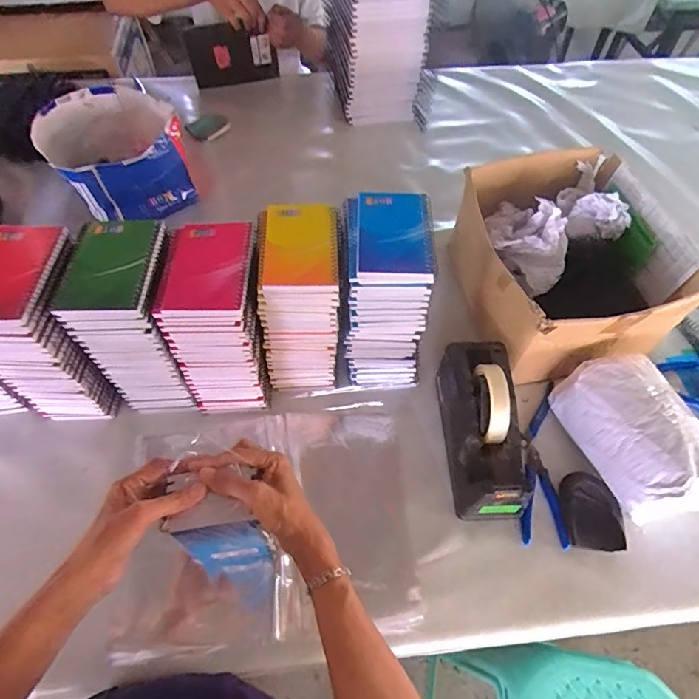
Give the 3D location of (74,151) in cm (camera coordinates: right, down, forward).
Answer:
(-47.6, -34.3, 80.2)

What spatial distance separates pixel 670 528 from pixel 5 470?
0.796m

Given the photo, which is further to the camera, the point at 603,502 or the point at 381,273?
the point at 603,502

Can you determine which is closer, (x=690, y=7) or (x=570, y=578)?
(x=570, y=578)

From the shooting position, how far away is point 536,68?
106.8 centimetres

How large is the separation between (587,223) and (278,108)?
2.226 ft

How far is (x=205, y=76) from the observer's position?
95.7cm

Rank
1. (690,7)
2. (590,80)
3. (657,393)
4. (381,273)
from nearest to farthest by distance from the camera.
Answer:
(381,273), (657,393), (590,80), (690,7)

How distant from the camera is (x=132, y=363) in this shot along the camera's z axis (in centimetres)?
53.2

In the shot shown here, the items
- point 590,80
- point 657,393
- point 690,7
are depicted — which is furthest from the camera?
point 690,7

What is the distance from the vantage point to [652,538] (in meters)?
0.535

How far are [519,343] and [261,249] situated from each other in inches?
13.15

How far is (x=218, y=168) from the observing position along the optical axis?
846mm

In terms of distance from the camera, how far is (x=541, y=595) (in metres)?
0.513

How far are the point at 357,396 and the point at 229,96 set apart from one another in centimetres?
74.4

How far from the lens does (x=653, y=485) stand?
1.624 ft

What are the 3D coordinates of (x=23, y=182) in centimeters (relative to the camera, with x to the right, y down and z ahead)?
(-59.3, -30.3, 84.1)

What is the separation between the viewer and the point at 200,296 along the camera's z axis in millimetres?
466

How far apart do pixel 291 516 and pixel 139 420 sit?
0.972 feet

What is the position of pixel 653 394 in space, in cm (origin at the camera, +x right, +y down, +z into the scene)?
(34.8, 5.2, 53.0)

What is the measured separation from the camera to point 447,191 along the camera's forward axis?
2.882 ft

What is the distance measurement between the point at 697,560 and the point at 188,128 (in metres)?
1.014

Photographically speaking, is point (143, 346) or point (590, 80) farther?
point (590, 80)
